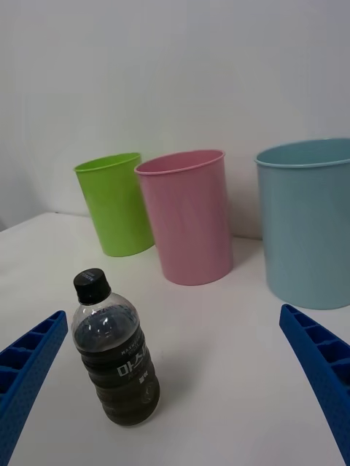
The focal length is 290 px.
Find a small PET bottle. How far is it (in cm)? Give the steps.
Pixel: (114, 351)
Endpoints: (81, 356), (144, 337)
Size in the image = sqrt((144 - 81)**2 + (356 - 337)**2) = 66 px
Real size ~ 6.5 cm
Depth = focal length * real size / size in the image = 290 * 6.5 / 66 = 28.6 cm
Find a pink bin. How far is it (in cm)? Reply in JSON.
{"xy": [187, 215], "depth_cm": 47.4}
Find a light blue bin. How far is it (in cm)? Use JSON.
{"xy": [310, 222], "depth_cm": 37.0}
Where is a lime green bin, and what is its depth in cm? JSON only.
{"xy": [114, 204], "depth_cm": 63.7}
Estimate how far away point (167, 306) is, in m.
0.495
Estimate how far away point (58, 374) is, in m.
0.401
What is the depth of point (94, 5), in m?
0.632
